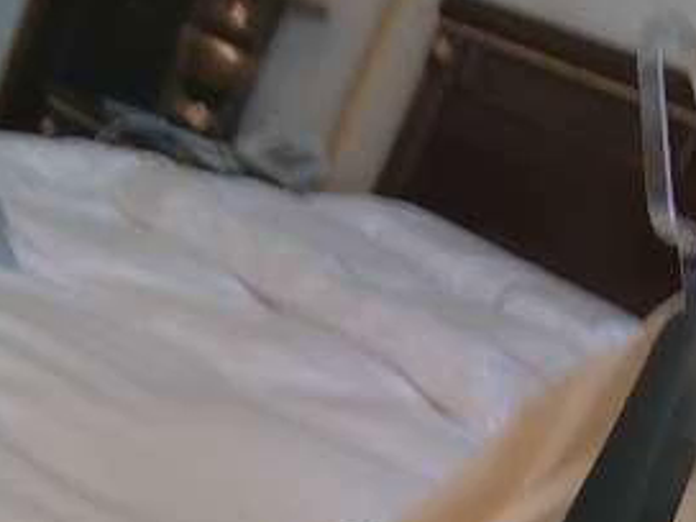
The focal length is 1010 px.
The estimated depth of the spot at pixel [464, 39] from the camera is 96 inches.
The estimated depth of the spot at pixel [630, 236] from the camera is 83 inches.
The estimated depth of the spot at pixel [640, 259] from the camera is 83 inches.
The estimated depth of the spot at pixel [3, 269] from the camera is 40 inches.
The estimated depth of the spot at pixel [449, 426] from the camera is 40 inches.
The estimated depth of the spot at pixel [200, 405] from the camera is 33 inches.
